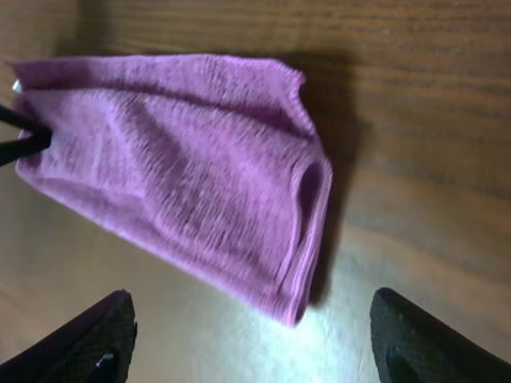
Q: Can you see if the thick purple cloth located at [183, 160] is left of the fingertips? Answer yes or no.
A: yes
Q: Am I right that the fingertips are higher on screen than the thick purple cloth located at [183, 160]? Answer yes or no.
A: no
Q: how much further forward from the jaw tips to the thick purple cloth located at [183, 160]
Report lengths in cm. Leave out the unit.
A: 11.6
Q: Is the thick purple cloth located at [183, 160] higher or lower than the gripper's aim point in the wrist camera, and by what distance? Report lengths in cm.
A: up 0.4
